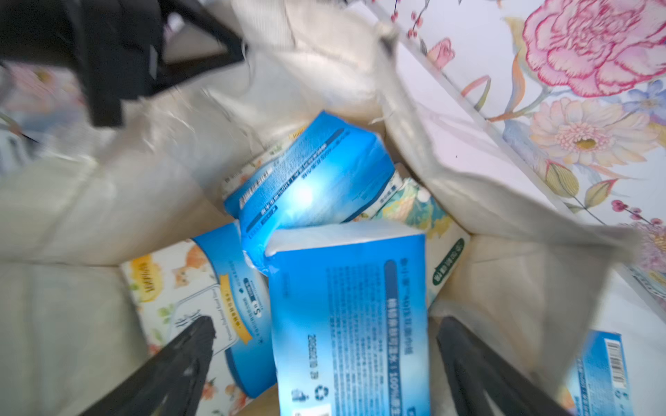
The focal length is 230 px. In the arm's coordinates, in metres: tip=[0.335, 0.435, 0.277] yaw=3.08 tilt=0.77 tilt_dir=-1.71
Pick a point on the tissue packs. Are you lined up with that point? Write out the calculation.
Tissue packs: at (346, 305)
Going straight down, the gripper lands at: (322, 318)
Offset right in the image: about 0.013 m
Offset up in the image: about 0.006 m
Image right, in the arm's axes = (cos(yaw), sin(yaw)) = (cos(3.08), sin(3.08)) = (-0.998, 0.062)
Image up, in the arm's axes = (-sin(yaw), cos(yaw)) = (-0.062, -0.998)
Move = offset right * image right + offset up * image up = 0.013 * (-0.998, 0.062) + 0.006 * (-0.062, -0.998) = (-0.013, -0.005) m
Goal = tip + move = (0.335, 0.435) + (-0.013, -0.005) = (0.322, 0.430) m
Distance to move = sqrt((-0.013)^2 + (-0.005)^2) = 0.014 m
Lined up (within 0.02 m)? 0.014 < 0.02, so yes
